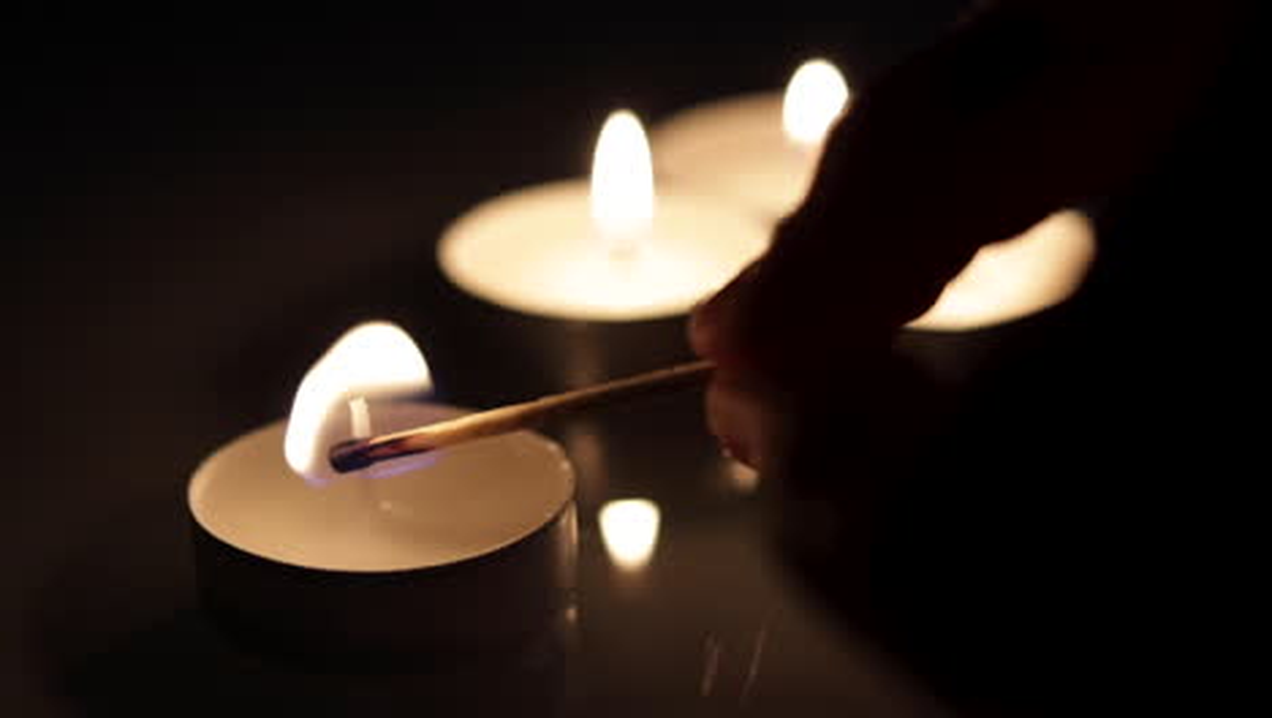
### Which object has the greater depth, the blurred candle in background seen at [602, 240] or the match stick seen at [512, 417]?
the blurred candle in background

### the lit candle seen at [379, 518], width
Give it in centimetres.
3.7 cm

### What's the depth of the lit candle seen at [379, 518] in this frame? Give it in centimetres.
26.5 cm

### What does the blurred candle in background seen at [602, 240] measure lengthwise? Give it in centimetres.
4.0 cm

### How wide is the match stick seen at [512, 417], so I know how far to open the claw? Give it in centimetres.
0.2 cm

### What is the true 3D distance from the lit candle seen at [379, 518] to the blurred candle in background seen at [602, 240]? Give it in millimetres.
68 mm

